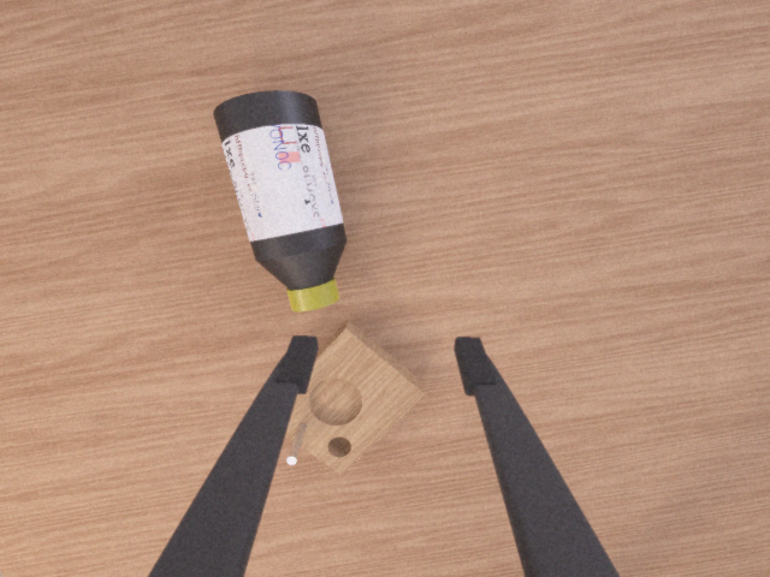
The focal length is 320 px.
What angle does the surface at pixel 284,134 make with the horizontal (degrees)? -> 24 degrees
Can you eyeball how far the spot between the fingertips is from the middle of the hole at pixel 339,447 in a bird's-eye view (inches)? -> 5 inches
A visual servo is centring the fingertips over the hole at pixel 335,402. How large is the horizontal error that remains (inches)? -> 3 inches
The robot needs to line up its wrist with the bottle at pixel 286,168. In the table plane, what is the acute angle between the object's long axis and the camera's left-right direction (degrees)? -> 79 degrees
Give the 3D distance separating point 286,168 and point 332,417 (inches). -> 7 inches
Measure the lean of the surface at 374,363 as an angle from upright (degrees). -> 89 degrees
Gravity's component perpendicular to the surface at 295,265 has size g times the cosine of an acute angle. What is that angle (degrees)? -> 33 degrees
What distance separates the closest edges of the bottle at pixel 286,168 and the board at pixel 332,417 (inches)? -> 1 inch
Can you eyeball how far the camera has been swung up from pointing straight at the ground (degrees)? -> 13 degrees
